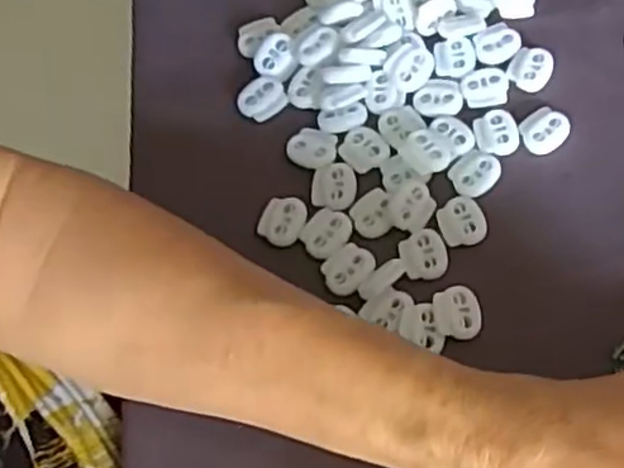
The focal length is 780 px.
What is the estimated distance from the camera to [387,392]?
0.815ft

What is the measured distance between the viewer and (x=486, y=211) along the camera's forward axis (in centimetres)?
33.3

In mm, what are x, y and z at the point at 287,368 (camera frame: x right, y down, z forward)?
(-6, 45, 270)

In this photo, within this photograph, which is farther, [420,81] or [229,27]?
[229,27]

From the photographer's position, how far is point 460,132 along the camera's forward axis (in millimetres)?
346

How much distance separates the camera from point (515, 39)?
0.358 metres

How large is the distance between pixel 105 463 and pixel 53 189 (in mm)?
112

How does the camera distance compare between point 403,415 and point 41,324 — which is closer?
point 403,415

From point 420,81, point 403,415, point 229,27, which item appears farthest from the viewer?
point 229,27

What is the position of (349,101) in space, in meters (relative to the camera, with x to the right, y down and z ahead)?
(0.019, -0.060, 0.362)

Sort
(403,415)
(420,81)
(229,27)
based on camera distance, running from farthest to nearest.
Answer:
1. (229,27)
2. (420,81)
3. (403,415)

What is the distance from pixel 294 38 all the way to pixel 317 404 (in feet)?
0.616

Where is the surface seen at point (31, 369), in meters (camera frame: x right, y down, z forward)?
(-0.109, 0.056, 0.357)

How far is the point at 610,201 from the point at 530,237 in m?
0.039

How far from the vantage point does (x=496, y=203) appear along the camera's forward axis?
1.092 ft

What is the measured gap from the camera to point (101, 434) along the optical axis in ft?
1.157

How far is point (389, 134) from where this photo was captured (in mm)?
355

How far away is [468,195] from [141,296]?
0.444 feet

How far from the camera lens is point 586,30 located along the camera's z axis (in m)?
0.354

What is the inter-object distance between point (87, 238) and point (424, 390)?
13.7 centimetres

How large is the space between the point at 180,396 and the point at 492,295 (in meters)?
0.125

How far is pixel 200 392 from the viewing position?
0.974ft

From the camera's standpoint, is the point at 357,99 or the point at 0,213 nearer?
the point at 0,213
